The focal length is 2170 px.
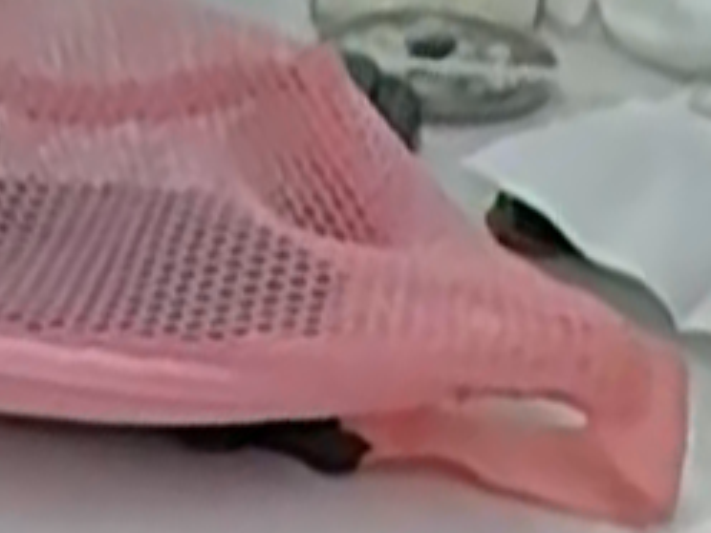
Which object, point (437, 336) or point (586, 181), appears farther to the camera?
point (586, 181)

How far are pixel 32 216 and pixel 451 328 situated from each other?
97mm

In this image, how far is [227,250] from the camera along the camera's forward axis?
0.47 m

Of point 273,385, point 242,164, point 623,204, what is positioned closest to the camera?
point 273,385

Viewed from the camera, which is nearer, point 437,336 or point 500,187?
point 437,336

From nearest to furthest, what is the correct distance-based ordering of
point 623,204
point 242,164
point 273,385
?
point 273,385, point 242,164, point 623,204

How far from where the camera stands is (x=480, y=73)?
715mm

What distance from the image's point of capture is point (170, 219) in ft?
1.58

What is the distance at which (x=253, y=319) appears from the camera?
0.46 meters

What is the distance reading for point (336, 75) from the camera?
51.1cm

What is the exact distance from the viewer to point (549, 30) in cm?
75.9

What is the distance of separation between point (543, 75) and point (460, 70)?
1.12 inches

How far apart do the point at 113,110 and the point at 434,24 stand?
0.26 m

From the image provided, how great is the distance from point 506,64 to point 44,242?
0.28 meters

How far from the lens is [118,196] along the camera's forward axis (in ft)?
1.62

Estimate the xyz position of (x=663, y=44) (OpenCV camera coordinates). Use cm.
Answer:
(10.6, -7.7, 75.8)

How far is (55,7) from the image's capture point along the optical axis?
513 mm

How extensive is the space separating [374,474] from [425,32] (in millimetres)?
283

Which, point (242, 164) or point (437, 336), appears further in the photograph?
point (242, 164)

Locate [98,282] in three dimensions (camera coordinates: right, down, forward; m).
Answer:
(-0.056, 0.003, 0.470)

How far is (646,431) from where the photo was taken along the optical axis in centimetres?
46.9

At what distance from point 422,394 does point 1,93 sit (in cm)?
12.9

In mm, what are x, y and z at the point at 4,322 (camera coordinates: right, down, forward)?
(-74, 12, 457)
